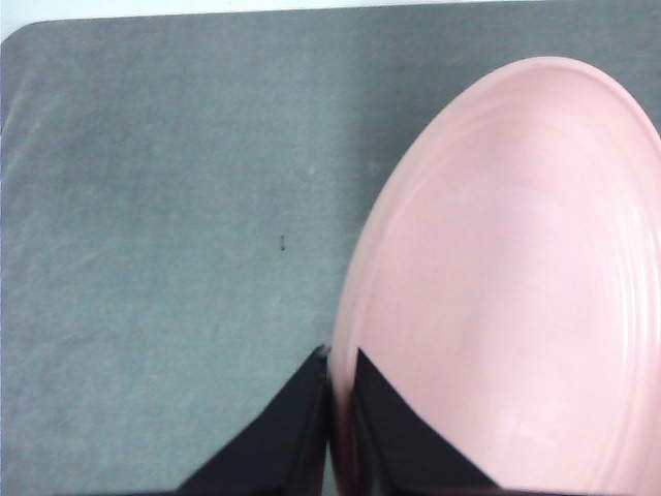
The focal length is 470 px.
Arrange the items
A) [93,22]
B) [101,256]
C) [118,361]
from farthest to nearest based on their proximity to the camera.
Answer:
[93,22], [101,256], [118,361]

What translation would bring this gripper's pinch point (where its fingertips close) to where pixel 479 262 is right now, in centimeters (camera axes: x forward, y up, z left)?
(3.8, 2.5, -4.8)

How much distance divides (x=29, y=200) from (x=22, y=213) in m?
0.015

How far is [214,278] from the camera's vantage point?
463 millimetres

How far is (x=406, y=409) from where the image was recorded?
0.088 m

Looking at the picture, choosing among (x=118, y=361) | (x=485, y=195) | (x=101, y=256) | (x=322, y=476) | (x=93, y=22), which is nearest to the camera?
(x=322, y=476)

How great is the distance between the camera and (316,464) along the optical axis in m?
0.096

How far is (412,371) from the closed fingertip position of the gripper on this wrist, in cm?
2.7

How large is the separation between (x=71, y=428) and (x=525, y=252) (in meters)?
0.438

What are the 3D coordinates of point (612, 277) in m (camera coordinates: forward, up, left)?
(0.191, -0.012, -0.111)

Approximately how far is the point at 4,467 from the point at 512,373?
18.66 inches

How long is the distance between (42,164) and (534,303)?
0.530 metres

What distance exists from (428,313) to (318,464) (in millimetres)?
62

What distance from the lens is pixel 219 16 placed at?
550 mm

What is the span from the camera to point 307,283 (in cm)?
45.6

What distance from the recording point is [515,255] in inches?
6.67

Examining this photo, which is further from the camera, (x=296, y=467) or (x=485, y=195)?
(x=485, y=195)

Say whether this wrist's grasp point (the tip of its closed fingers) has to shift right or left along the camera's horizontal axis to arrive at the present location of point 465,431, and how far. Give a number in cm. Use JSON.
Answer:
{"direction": "right", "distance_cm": 4.0}

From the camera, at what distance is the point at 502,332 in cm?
16.6

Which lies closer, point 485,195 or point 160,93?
point 485,195

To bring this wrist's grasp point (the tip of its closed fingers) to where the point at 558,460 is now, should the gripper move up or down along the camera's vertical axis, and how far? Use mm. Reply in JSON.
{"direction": "down", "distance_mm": 49}

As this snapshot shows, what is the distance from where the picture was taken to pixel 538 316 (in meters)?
0.175

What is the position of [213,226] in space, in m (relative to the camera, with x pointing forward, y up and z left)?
(0.478, 0.022, 0.128)

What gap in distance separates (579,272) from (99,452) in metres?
0.428

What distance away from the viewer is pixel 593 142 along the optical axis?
17.7cm

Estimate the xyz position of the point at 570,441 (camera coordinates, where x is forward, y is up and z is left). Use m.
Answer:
(0.179, -0.073, -0.088)

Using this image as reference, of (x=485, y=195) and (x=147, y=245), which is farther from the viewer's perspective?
(x=147, y=245)
